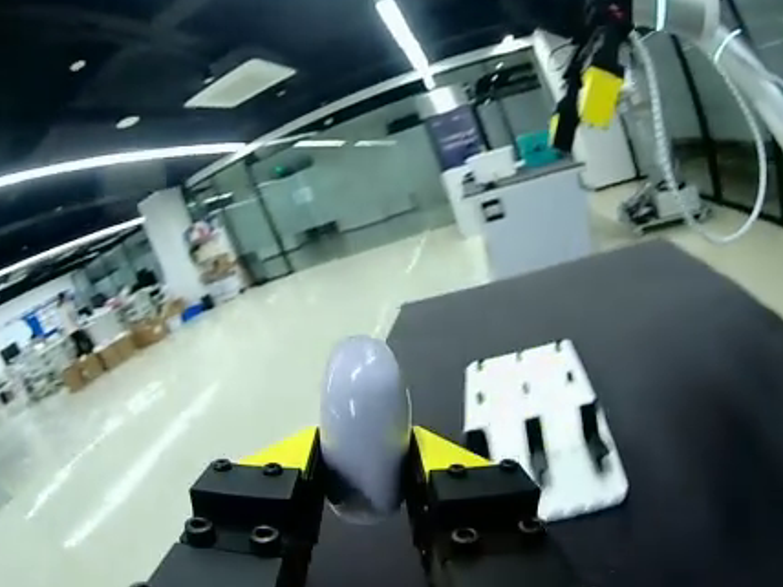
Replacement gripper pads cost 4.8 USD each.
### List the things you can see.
Black and yellow gripper fingers, a pale rounded object, a white slotted item, a dark table, part of a robot arm, cardboard boxes, glass walls and ceiling lights.

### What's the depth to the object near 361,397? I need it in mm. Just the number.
102

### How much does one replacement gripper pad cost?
4.8 USD

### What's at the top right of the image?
part of a robot arm

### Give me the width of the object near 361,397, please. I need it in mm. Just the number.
25

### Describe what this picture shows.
A wrist-camera view of a gripper holding a smooth pale rounded object near a dark tabletop with a white slotted item on it, in a bright open office or lab.

